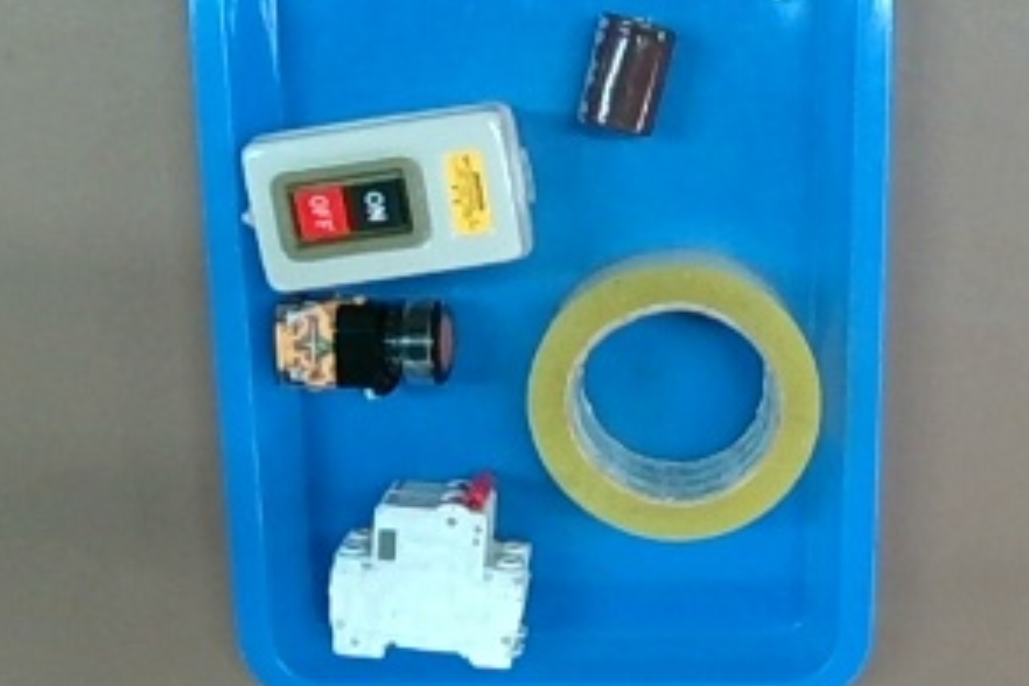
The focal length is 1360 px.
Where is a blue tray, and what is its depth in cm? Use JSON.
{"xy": [351, 1], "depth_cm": 53.2}
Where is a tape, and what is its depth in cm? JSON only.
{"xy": [715, 491], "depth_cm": 53.6}
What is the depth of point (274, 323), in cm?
54.1
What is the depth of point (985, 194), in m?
0.550
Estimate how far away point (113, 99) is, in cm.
54.0
